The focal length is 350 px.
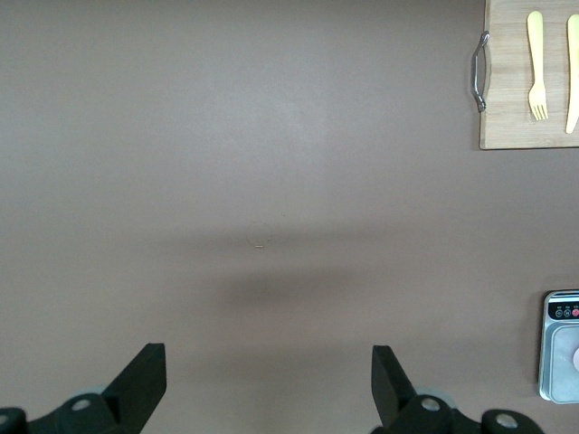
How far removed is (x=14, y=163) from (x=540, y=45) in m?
0.843

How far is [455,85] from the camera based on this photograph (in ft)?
1.806

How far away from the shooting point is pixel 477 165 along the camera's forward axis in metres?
0.572

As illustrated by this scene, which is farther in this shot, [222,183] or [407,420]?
[222,183]

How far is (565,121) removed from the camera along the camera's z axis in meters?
0.562

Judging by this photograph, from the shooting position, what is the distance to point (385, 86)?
1.794ft

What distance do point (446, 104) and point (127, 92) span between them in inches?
19.69

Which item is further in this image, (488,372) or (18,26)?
(488,372)

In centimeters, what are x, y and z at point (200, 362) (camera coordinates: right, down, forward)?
(-16.1, 24.7, 61.1)

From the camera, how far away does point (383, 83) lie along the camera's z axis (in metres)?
0.546

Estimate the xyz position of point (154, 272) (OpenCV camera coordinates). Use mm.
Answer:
(-230, 86, 583)

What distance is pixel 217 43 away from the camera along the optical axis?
20.82 inches

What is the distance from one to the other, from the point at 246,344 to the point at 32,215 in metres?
0.410

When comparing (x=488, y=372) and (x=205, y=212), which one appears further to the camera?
(x=488, y=372)

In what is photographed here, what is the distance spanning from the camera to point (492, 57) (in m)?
0.543

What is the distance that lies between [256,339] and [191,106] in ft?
1.315

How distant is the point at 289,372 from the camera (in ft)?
2.033

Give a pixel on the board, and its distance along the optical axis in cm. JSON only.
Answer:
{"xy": [507, 89], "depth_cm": 55.1}
